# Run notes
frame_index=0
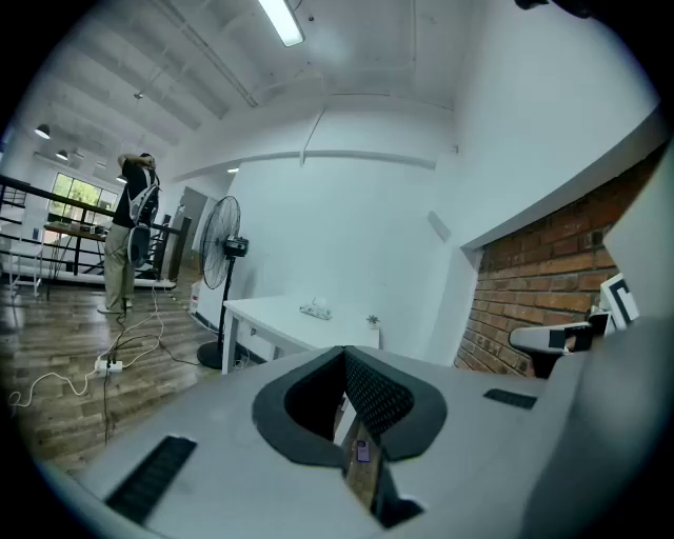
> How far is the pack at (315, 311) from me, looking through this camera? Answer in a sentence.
The pack at (315, 311) sits 36.5 inches from the camera.
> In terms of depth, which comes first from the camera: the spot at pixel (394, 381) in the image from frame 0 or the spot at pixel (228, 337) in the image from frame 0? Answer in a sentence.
Depth-wise, of the spot at pixel (394, 381) in the image from frame 0 and the spot at pixel (228, 337) in the image from frame 0, the nearer is the spot at pixel (394, 381) in the image from frame 0.
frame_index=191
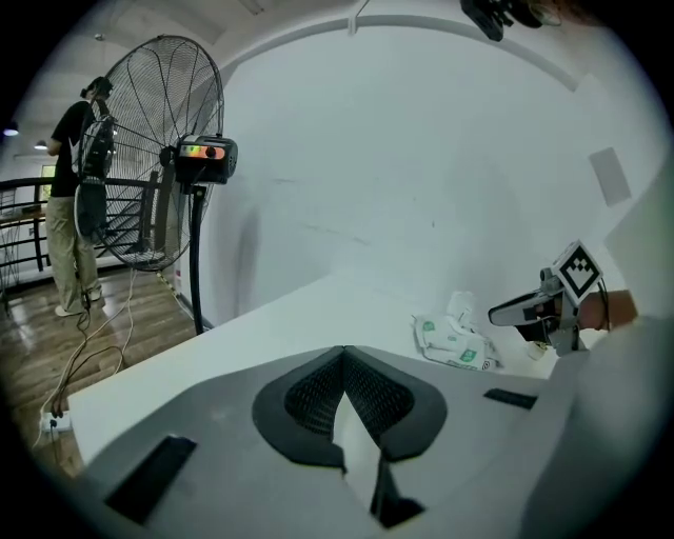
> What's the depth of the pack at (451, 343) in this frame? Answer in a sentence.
The photo places the pack at (451, 343) at a depth of 8.5 inches.
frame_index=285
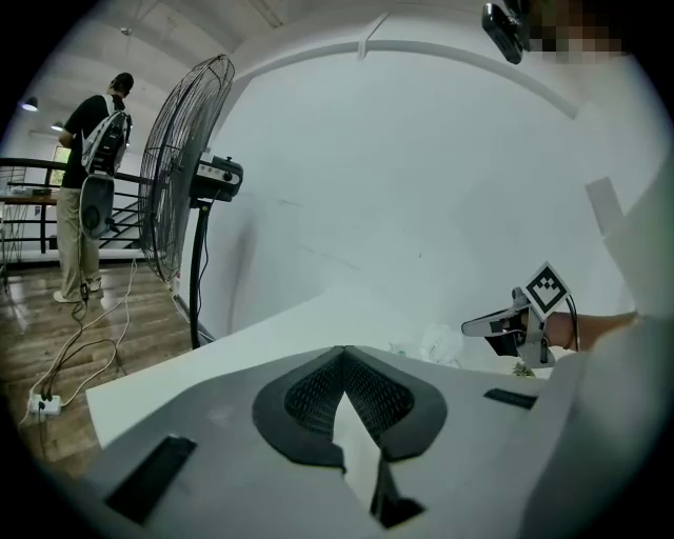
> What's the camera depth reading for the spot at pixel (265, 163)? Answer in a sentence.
Along the camera's viewing axis, the spot at pixel (265, 163) is 25.0 inches out.
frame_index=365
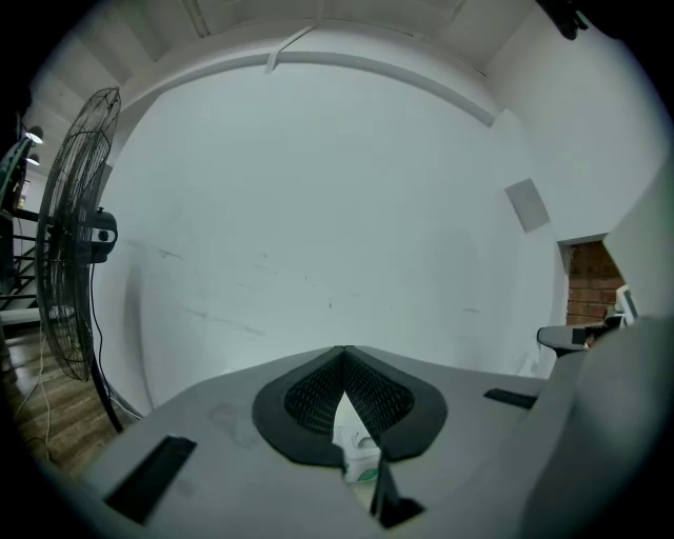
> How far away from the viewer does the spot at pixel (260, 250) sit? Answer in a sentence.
In this image, the depth of the spot at pixel (260, 250) is roughly 15.2 inches.
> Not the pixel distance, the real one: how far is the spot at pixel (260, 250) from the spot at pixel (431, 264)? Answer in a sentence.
The distance of the spot at pixel (260, 250) from the spot at pixel (431, 264) is about 18.6 inches.
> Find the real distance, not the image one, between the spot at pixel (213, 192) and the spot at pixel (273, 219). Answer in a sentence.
In the real scene, the spot at pixel (213, 192) and the spot at pixel (273, 219) are separated by 9.1 inches, point to point.
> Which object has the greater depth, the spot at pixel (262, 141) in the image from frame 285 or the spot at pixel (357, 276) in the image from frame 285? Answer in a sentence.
Between the spot at pixel (262, 141) in the image from frame 285 and the spot at pixel (357, 276) in the image from frame 285, the object deeper in the scene is the spot at pixel (262, 141) in the image from frame 285.
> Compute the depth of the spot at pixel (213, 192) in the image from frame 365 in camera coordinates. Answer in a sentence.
Along the camera's viewing axis, the spot at pixel (213, 192) in the image from frame 365 is 14.9 inches out.
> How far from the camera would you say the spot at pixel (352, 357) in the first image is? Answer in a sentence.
In camera coordinates, the spot at pixel (352, 357) in the first image has a depth of 3.7 inches.
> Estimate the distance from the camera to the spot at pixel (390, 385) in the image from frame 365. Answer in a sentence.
The spot at pixel (390, 385) in the image from frame 365 is at a depth of 2.6 inches.
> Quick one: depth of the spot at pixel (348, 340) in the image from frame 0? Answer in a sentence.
From the lens, the spot at pixel (348, 340) in the image from frame 0 is about 27.9 inches away.
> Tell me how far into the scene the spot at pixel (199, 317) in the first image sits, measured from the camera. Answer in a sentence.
The depth at the spot at pixel (199, 317) in the first image is 61.1 inches.
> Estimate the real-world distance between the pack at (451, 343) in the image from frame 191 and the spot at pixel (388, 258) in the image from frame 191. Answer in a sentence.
The segment joining the pack at (451, 343) in the image from frame 191 and the spot at pixel (388, 258) in the image from frame 191 has a length of 12.0 inches.
